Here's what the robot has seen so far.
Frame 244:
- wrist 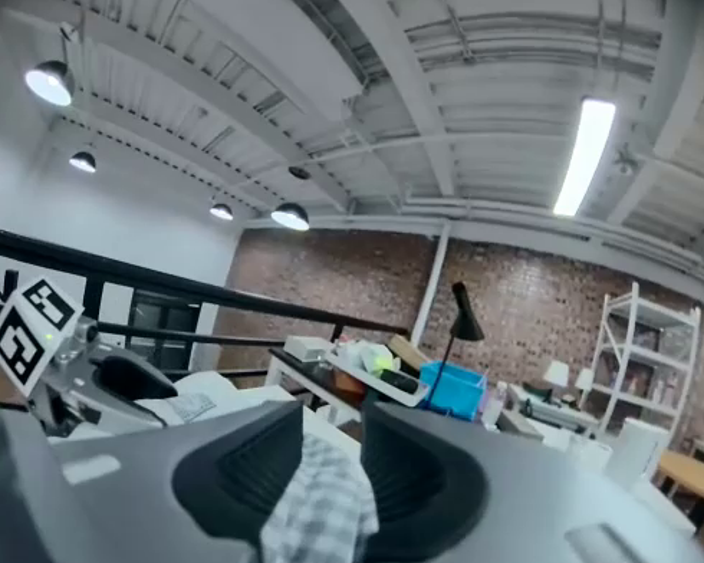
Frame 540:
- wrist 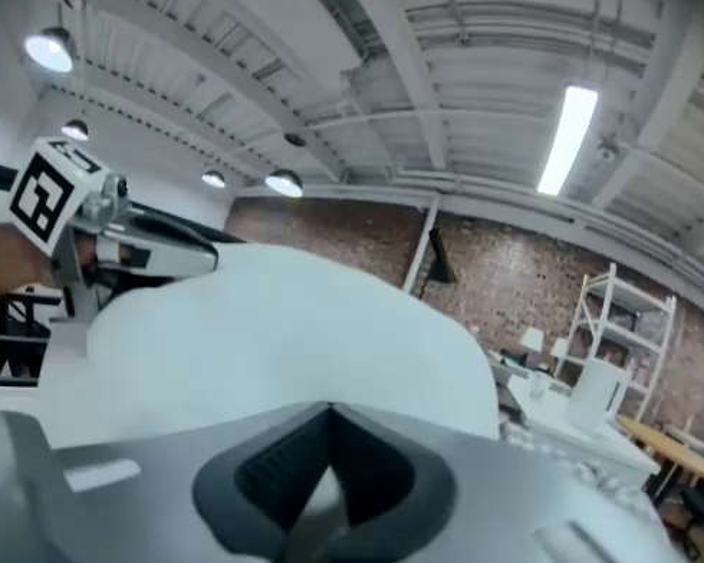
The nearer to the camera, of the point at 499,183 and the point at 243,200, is the point at 499,183.
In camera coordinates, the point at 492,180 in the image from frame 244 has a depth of 2.30 metres.
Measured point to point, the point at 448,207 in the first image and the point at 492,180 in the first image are 0.63 metres apart.
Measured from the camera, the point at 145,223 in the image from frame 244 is 3.85 metres away.
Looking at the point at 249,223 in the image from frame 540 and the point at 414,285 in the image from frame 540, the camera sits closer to the point at 414,285 in the image from frame 540.
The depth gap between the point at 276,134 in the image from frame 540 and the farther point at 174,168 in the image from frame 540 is 1.28 metres.
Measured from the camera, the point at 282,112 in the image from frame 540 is 2.47 metres away.
